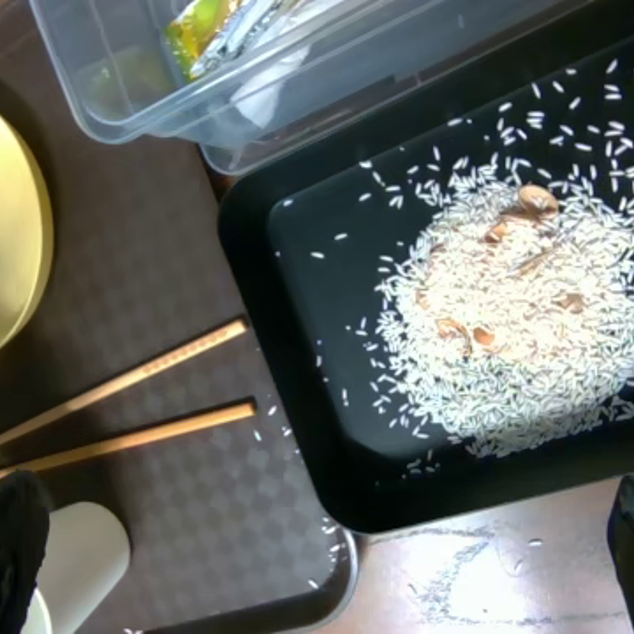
the thin wooden chopstick located at (229, 331) forward distance from tips along the gripper's pointing direction ... 8.8 inches
required lateral move for the thin wooden chopstick located at (229, 331) ... left
